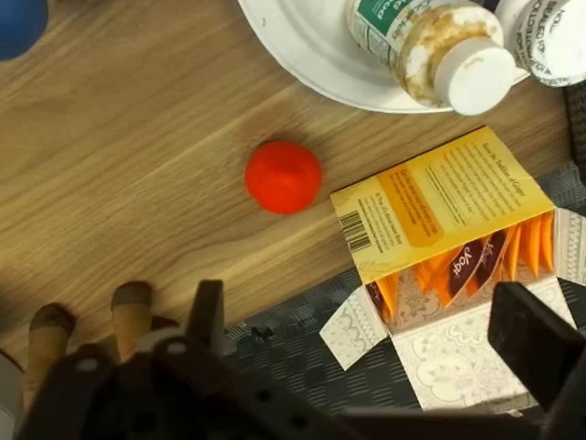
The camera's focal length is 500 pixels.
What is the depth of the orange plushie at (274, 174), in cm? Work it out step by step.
Physical size: about 4.5 cm
Opposite edges: (247, 163), (319, 192)
Apparent size = sqrt((319 - 247)^2 + (192 - 163)^2) = 78 px
Distance from the camera = focal length * physical size / apparent size = 500 * 4.5 / 78 = 28.8 cm
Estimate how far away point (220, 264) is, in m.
0.380
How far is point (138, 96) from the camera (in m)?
0.275
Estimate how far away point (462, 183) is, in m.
0.301
